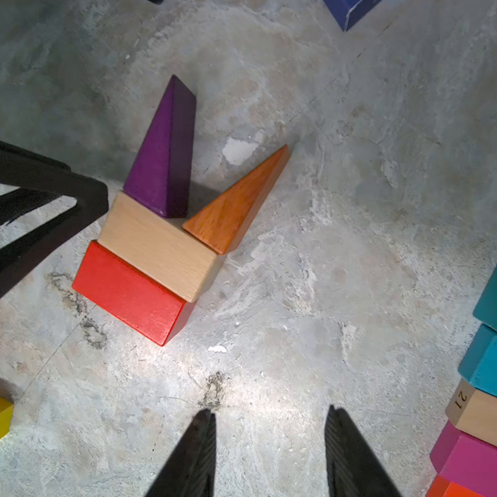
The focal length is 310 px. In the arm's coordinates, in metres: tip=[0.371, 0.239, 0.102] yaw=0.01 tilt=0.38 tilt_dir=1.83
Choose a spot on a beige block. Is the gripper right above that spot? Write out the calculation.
Beige block: pixel (141, 237)
Going straight down, the gripper lands at: (282, 346)
Offset right in the picture ≈ -0.071 m
Offset up in the picture ≈ 0.061 m
Picture right, in the arm's axes = (cos(yaw), sin(yaw)) = (cos(0.01), sin(0.01)) = (1.000, 0.010)
Picture up, in the arm's axes = (-sin(yaw), cos(yaw)) = (-0.010, 1.000)
Move = offset right · picture right + offset up · picture up = -0.071 · (1.000, 0.010) + 0.061 · (-0.010, 1.000) = (-0.072, 0.060) m
Target = tip + move = (0.371, 0.239) + (-0.072, 0.060) = (0.299, 0.299) m
Distance to move = √((-0.072)² + 0.060²) = 0.094 m
Lined up (within 0.02 m)? 0.094 ≥ 0.02, so no
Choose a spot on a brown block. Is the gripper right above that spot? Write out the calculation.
Brown block: pixel (482, 415)
Going straight down, the gripper lands at: (282, 346)
Offset right in the picture ≈ 0.108 m
Offset up in the picture ≈ -0.028 m
Picture right, in the arm's axes = (cos(yaw), sin(yaw)) = (cos(0.01), sin(0.01)) = (1.000, 0.010)
Picture up, in the arm's axes = (-sin(yaw), cos(yaw)) = (-0.010, 1.000)
Move = offset right · picture right + offset up · picture up = 0.108 · (1.000, 0.010) + (-0.028) · (-0.010, 1.000) = (0.108, -0.027) m
Target = tip + move = (0.371, 0.239) + (0.108, -0.027) = (0.479, 0.212) m
Distance to move = √(0.108² + (-0.027)²) = 0.111 m
Lined up (within 0.02 m)? 0.111 ≥ 0.02, so no
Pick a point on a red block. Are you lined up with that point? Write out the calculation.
Red block: pixel (110, 283)
Going straight down, the gripper lands at: (282, 346)
Offset right in the picture ≈ -0.090 m
Offset up in the picture ≈ 0.038 m
Picture right, in the arm's axes = (cos(yaw), sin(yaw)) = (cos(0.01), sin(0.01)) = (1.000, 0.010)
Picture up, in the arm's axes = (-sin(yaw), cos(yaw)) = (-0.010, 1.000)
Move = offset right · picture right + offset up · picture up = -0.090 · (1.000, 0.010) + 0.038 · (-0.010, 1.000) = (-0.090, 0.037) m
Target = tip + move = (0.371, 0.239) + (-0.090, 0.037) = (0.281, 0.276) m
Distance to move = √((-0.090)² + 0.037²) = 0.097 m
Lined up (within 0.02 m)? 0.097 ≥ 0.02, so no
